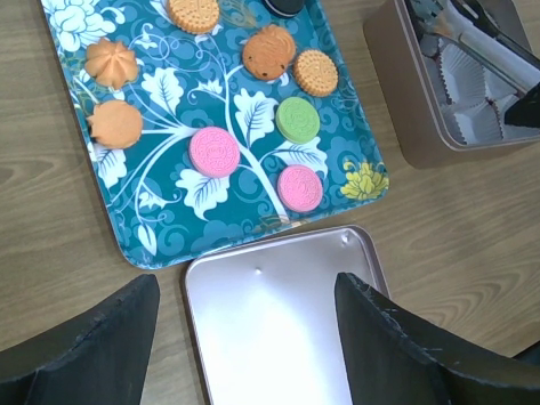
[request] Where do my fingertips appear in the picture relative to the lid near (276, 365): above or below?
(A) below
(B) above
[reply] B
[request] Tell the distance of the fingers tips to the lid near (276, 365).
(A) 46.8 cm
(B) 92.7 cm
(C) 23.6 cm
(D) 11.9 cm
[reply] C
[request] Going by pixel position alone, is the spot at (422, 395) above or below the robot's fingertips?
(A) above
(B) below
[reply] B
